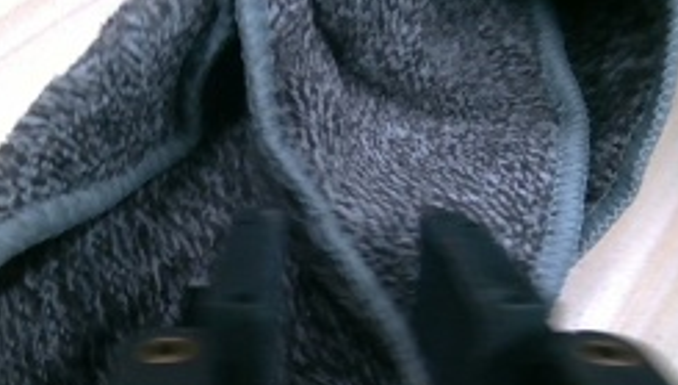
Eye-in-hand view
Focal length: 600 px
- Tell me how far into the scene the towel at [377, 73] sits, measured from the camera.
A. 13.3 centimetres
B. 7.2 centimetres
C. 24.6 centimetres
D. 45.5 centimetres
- A
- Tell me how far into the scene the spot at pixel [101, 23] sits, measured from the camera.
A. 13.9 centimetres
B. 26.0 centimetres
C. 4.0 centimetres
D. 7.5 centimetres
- A
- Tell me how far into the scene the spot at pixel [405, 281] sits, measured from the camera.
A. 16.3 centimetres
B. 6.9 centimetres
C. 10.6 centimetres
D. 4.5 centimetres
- C
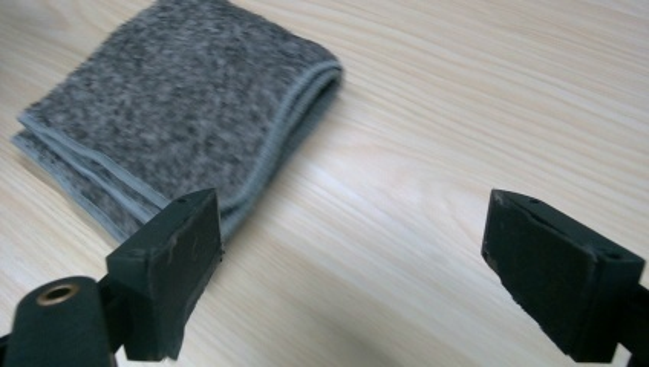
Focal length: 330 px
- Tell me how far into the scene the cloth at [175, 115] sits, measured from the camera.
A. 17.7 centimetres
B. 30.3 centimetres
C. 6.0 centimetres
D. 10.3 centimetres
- A
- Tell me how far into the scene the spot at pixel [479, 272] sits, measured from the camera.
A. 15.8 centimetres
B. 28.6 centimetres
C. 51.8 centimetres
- A
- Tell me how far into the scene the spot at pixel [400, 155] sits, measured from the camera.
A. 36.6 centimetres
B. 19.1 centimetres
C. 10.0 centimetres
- B
